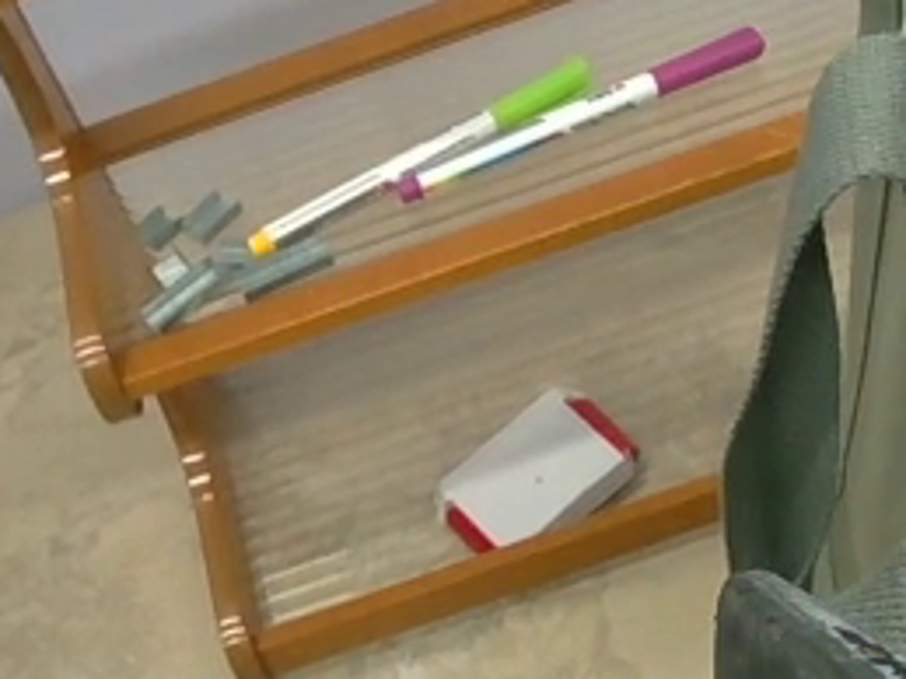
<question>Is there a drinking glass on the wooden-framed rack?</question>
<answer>No, there is no drinking glass on the rack.</answer>
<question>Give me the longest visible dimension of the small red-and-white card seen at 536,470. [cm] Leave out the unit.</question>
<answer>8.1</answer>
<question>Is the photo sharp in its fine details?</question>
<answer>No, the photo is somewhat soft and blurry, so fine details such as small print are not crisp.</answer>
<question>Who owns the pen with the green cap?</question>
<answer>The photo does not show who owns the pen, so this cannot be determined.</answer>
